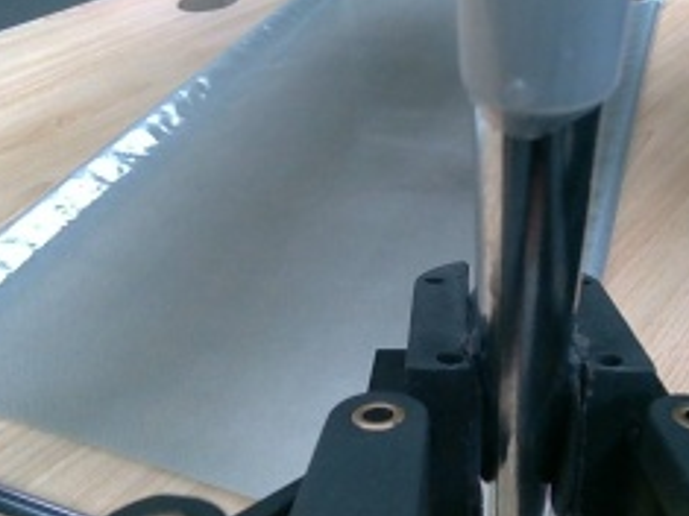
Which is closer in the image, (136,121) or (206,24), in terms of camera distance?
(136,121)

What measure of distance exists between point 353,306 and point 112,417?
3.77 inches

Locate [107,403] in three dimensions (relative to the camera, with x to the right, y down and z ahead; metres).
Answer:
(-0.084, 0.053, 0.241)

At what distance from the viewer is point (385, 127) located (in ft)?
1.190

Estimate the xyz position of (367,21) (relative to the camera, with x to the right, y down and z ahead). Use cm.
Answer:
(1.9, -17.5, 47.9)

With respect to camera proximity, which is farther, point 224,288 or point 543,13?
point 224,288

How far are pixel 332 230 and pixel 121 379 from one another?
0.109 metres

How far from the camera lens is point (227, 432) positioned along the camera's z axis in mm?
224

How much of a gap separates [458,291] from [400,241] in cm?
18.5

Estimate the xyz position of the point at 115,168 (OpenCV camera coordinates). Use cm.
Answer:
(-12.0, -4.8, 36.3)

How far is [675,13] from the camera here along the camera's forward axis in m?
0.440

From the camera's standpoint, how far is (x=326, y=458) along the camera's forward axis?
0.218 ft

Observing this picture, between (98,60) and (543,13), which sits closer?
(543,13)

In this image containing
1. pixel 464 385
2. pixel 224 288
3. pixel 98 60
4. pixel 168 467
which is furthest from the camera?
pixel 98 60

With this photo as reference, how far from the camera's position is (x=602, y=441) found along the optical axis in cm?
7.5

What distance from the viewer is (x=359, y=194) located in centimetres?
31.7

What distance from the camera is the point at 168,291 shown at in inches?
11.14

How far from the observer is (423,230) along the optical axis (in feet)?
0.952

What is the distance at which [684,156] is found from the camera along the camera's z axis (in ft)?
1.006

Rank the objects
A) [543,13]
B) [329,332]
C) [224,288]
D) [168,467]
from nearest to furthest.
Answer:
[543,13]
[168,467]
[329,332]
[224,288]

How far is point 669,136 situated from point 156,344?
27.3cm

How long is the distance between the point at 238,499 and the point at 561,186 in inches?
6.83

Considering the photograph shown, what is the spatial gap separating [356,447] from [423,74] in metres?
0.369
